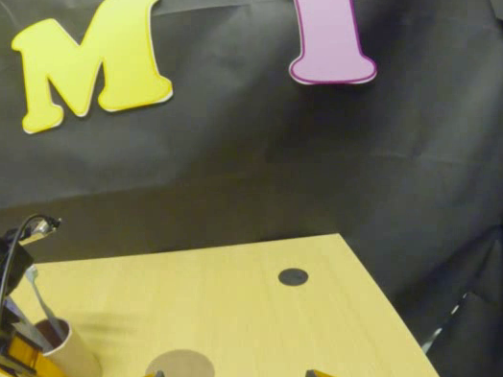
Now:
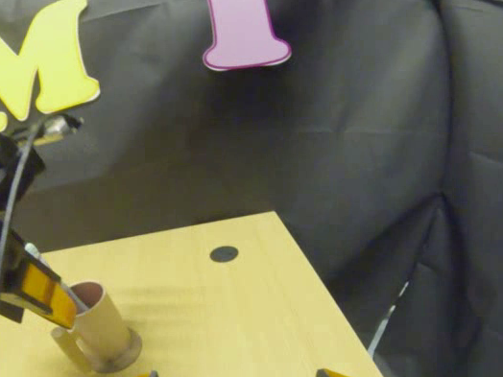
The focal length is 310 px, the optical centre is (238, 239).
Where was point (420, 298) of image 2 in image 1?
[467, 327]
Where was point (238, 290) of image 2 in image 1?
[308, 315]
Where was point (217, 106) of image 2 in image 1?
[294, 121]
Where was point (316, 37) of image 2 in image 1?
[396, 58]
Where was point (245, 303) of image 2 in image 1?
[320, 331]
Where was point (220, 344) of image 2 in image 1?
[297, 375]
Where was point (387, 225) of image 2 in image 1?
[448, 254]
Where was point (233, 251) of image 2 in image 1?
[302, 275]
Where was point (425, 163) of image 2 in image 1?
[490, 194]
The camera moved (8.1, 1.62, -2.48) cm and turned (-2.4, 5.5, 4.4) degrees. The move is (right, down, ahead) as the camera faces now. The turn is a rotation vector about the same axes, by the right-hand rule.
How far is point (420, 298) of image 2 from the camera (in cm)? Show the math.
Match in image 1: (467, 327)
Lens distortion: too large to triangulate
Depth ≈ 76.4 cm
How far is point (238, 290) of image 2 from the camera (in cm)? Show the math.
Match in image 1: (308, 315)
Lens distortion: too large to triangulate
Depth ≈ 50.8 cm
